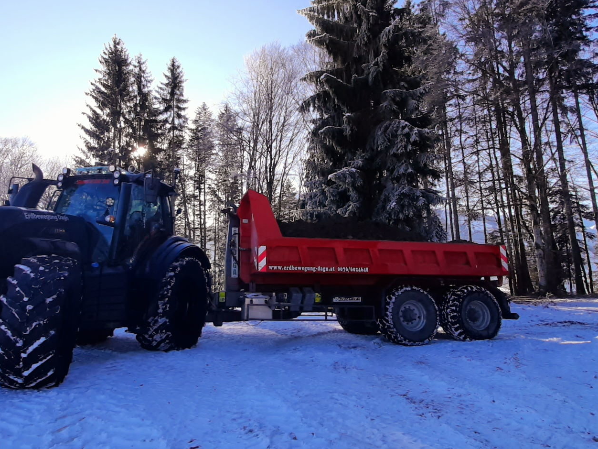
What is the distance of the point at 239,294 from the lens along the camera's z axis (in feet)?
22.3

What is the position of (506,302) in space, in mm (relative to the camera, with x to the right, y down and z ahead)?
(3213, 1220, 7762)

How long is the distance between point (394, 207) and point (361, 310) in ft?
28.6

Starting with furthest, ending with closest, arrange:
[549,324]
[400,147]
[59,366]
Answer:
[400,147] → [549,324] → [59,366]

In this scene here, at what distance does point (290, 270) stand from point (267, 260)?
0.39 metres

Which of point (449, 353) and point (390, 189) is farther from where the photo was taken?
point (390, 189)

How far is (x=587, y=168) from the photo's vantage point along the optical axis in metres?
22.9

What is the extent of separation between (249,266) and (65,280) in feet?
10.3

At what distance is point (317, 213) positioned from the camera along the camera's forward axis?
16999 millimetres

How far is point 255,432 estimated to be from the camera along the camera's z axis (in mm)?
3158

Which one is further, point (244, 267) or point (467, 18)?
point (467, 18)

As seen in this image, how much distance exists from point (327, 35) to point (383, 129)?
438 cm

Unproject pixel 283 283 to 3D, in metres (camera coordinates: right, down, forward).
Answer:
(-0.24, 0.87, 6.94)

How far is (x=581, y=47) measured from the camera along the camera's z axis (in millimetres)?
17644

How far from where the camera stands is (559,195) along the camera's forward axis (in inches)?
710

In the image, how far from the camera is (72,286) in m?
4.15

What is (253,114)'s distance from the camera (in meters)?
21.5

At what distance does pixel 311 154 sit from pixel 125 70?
528 inches

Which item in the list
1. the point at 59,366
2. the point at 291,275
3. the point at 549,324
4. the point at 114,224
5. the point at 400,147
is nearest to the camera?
the point at 59,366

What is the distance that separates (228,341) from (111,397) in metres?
3.71

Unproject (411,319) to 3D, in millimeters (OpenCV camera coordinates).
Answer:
(1647, 1424, 7259)

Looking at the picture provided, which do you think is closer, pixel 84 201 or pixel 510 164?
pixel 84 201

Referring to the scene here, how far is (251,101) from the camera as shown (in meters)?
21.4
